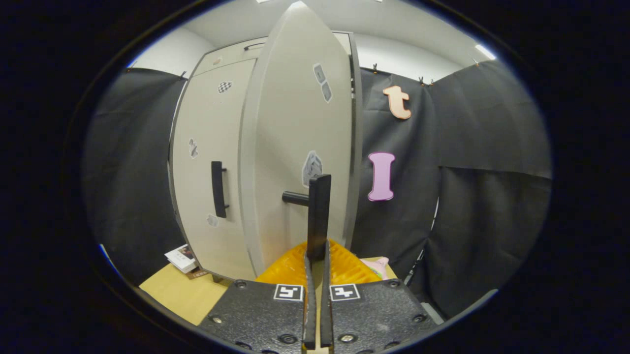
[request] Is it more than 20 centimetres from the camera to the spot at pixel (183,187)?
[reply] Yep
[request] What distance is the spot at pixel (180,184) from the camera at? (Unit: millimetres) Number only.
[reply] 333
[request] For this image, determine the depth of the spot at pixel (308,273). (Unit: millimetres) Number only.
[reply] 83
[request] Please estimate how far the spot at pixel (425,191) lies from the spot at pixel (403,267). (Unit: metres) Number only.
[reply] 0.730
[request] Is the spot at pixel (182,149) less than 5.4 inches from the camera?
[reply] Nope
